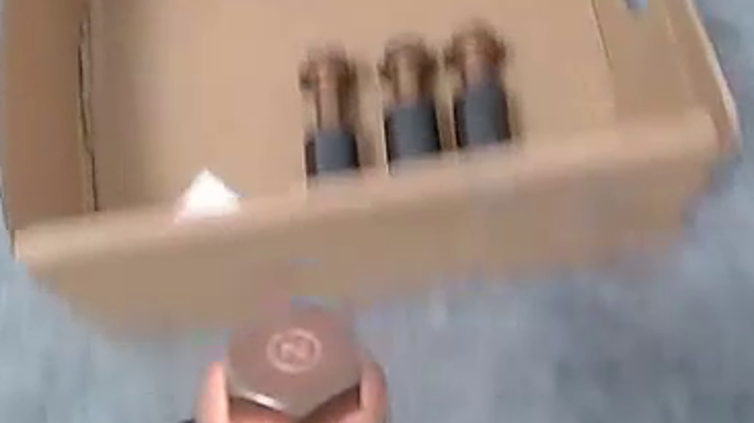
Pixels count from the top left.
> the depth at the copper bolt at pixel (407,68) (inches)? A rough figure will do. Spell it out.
twelve inches
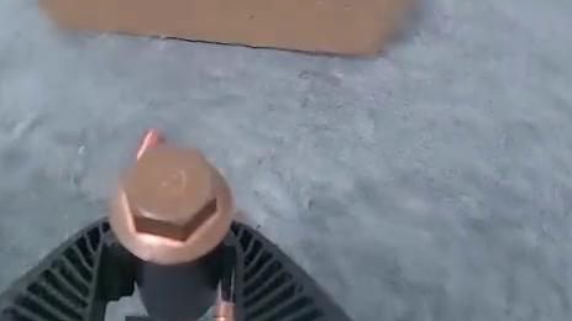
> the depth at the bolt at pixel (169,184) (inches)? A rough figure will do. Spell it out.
four inches
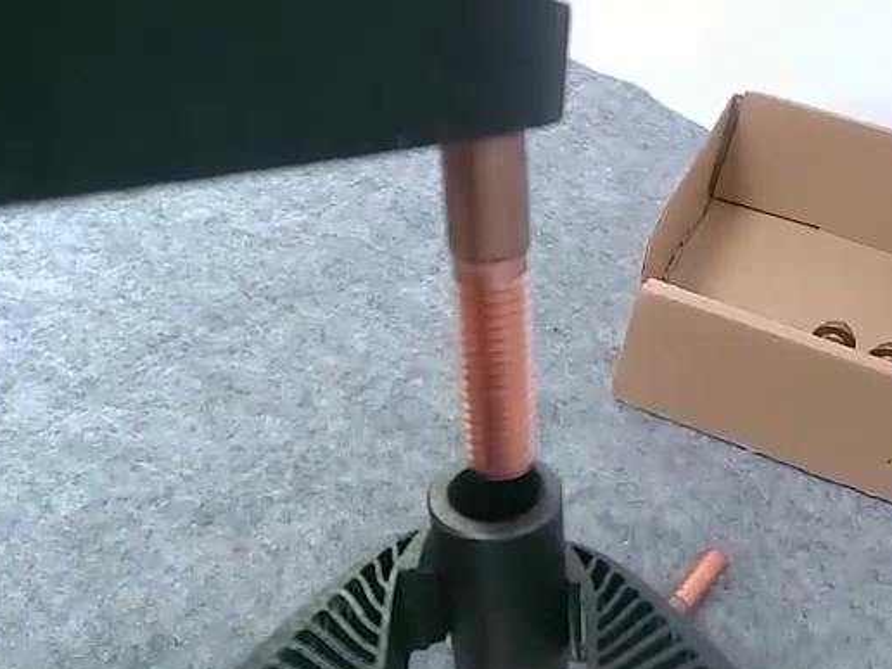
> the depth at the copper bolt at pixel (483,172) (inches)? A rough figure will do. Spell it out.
four inches
